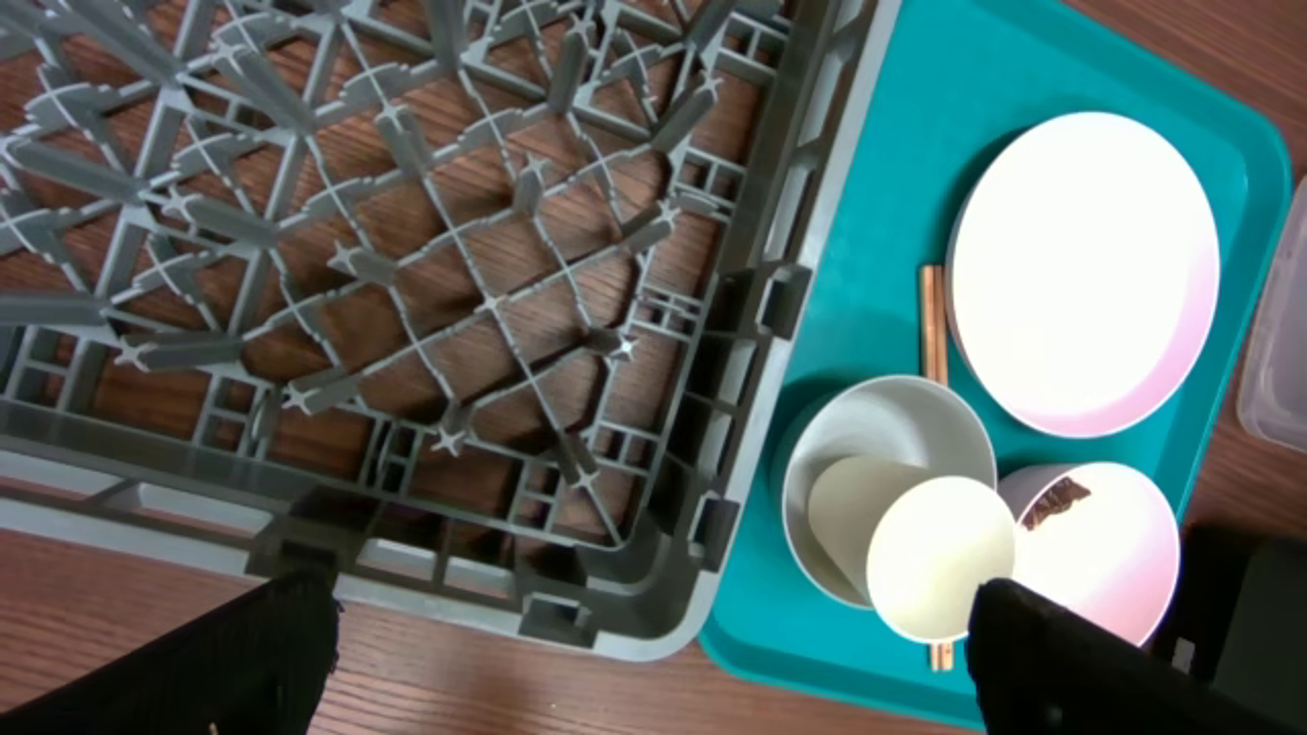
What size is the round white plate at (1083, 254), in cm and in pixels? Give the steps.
Real size ≈ 18.6 cm
Opposite edges: (1083, 113), (1083, 435)
Size in pixels = 435 - 113 = 322 px
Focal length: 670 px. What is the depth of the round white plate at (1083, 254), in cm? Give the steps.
Depth = focal length · real size / size in pixels = 670 · 18.6 / 322 = 38.7 cm
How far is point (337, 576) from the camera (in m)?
0.227
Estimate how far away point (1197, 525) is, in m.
0.441
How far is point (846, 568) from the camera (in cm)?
31.4
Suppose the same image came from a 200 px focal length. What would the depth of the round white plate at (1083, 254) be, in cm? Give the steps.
Depth = focal length · real size / size in pixels = 200 · 18.6 / 322 = 11.6 cm
